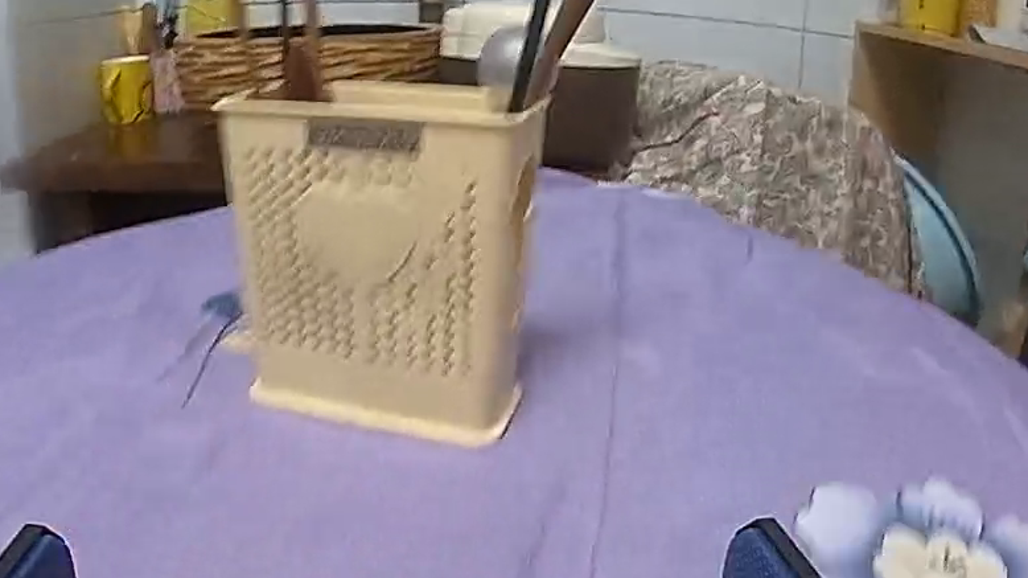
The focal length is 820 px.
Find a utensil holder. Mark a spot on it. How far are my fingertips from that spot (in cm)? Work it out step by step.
Where the fingertips would meet: at (405, 522), depth: about 12.9 cm
Utensil holder: at (378, 205), depth: about 34.6 cm
Ahead = object depth - fingertip depth = 34.6 - 12.9 = 21.7 cm
Right of the fingertips: about -1.0 cm
Down from the fingertips: about -7.6 cm
Distance = sqrt(ahead^2 + right^2 + down^2) = sqrt(21.7^2 + (-1.0)^2 + (-7.6)^2) = 23.0 cm
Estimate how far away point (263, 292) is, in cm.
39.1
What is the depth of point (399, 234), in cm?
34.8
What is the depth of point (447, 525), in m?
0.323
